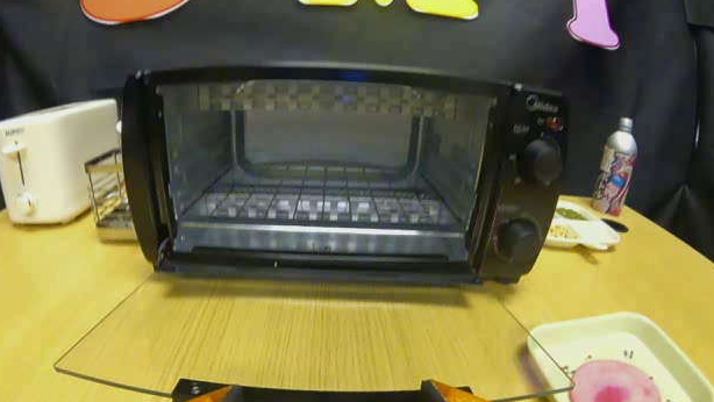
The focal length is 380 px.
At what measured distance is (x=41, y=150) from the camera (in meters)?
0.300

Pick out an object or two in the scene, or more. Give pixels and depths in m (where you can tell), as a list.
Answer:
- electric oven [338, 171]
- food tray [623, 379]: 0.180 m

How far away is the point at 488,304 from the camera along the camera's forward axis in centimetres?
27.4

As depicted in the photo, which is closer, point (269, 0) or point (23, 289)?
point (23, 289)

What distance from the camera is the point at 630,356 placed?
0.205 m

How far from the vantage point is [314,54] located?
0.561m

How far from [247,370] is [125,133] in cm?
19.7

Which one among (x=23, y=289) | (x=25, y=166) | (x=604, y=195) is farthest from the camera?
(x=604, y=195)

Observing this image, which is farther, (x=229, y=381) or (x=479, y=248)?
(x=479, y=248)

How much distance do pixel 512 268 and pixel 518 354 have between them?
86 millimetres

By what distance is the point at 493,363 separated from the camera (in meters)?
0.209

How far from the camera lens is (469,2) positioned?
0.554m

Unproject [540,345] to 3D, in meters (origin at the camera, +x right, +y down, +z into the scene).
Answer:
(0.132, 0.112, 0.221)

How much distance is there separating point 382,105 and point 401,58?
39.3 cm

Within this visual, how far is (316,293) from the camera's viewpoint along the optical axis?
27.9cm

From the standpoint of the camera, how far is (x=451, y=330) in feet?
0.794

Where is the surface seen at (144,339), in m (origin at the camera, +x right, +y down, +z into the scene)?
(-0.142, 0.103, 0.203)

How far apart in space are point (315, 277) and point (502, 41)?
0.581m
